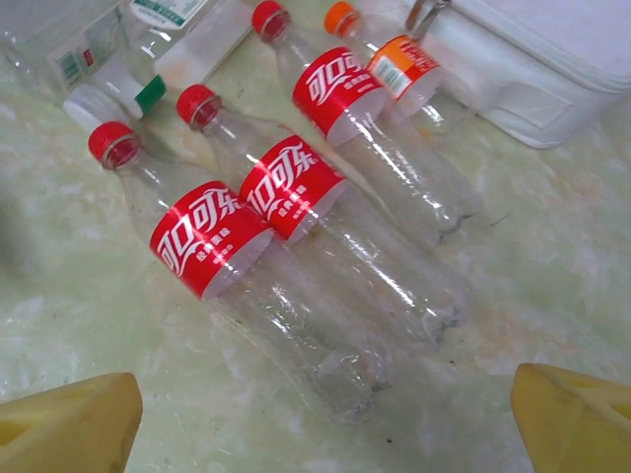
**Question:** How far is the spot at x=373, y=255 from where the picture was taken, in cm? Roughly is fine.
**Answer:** The spot at x=373, y=255 sits about 25 centimetres away.

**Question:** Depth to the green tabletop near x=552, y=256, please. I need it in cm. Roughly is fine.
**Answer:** Looks like 33 centimetres.

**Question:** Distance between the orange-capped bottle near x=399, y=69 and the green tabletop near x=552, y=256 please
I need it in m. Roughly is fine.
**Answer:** It comes to 0.20 metres.

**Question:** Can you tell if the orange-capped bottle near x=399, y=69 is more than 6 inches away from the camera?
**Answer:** Yes.

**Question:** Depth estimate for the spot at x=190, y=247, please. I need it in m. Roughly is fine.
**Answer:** Its depth is about 0.22 metres.

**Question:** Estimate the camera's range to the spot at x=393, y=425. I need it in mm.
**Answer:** Around 253 millimetres.

